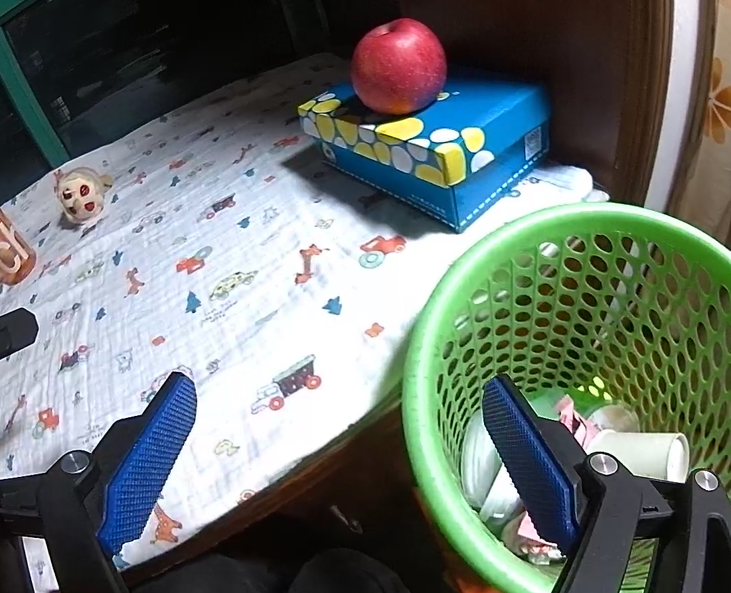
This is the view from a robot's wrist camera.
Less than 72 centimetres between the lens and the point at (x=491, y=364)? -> Yes.
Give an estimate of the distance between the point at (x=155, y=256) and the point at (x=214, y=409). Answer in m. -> 0.248 metres.
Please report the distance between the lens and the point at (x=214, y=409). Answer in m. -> 0.287 metres.
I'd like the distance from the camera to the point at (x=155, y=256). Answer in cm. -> 44.4 centimetres.
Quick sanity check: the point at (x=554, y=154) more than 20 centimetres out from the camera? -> Yes.
